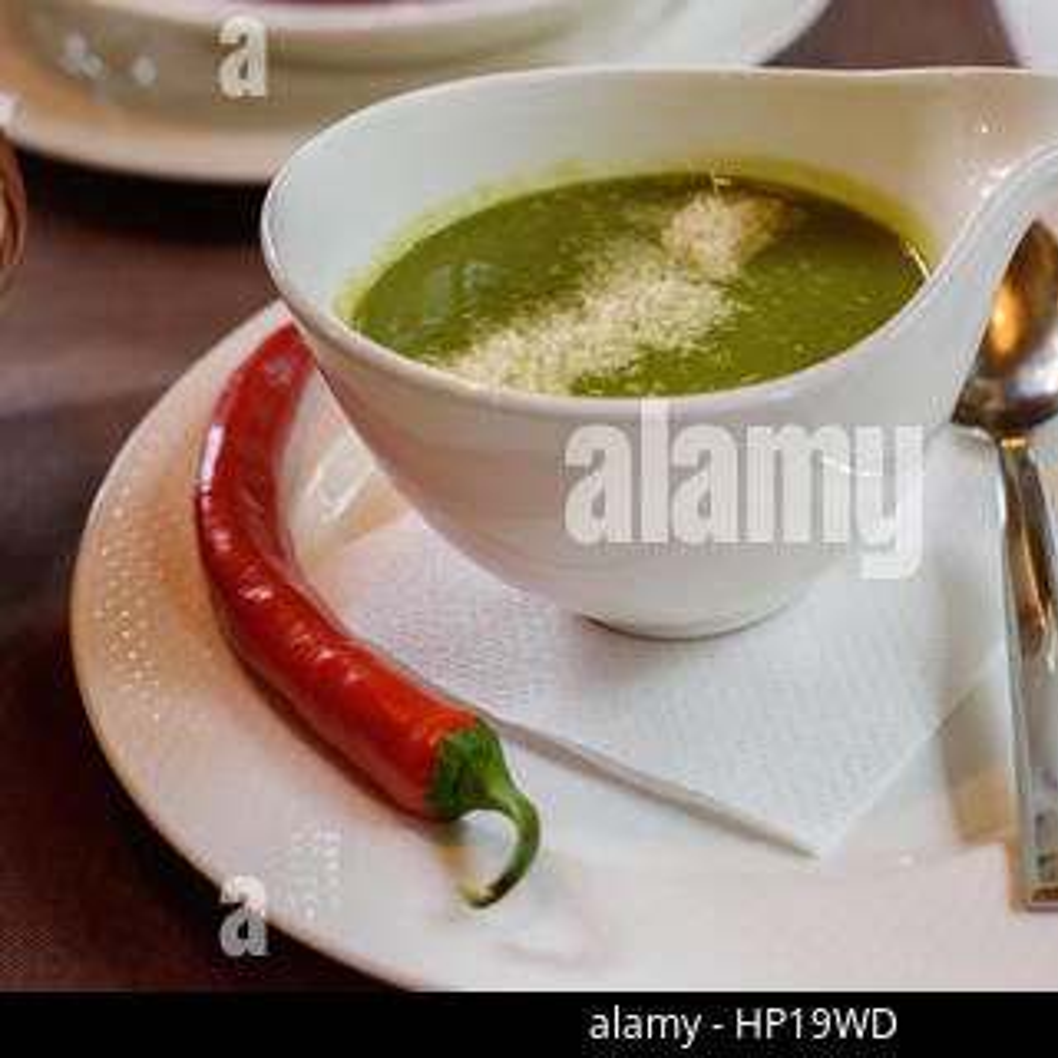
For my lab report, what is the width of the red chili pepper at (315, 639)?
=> 1.9cm
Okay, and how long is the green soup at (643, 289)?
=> 11.9cm
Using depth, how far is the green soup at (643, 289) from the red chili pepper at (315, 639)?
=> 10.0cm
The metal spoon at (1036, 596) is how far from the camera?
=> 49.8cm
